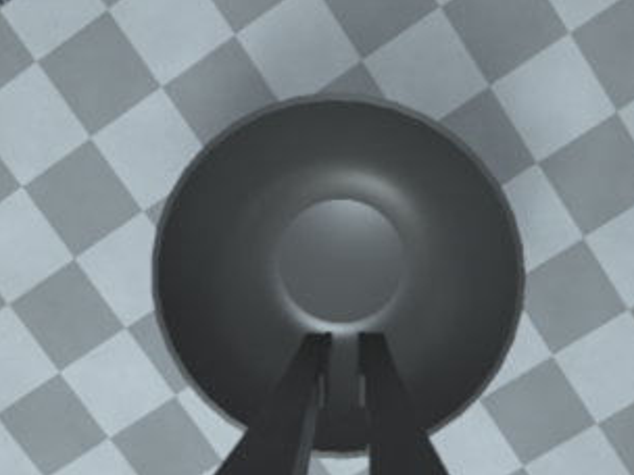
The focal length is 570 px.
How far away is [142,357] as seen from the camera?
0.308 metres

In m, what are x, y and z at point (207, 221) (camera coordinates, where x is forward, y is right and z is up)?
(0.268, -0.050, 0.007)

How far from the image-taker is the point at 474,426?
29.8 cm

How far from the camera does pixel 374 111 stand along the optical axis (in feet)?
0.780

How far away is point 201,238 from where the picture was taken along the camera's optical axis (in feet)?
0.881

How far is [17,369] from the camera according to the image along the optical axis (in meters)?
0.315

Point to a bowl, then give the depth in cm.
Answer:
(338, 259), 28.6 cm

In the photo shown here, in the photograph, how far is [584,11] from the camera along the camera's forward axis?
0.857ft

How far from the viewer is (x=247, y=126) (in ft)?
0.776

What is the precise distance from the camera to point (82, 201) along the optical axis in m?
0.297
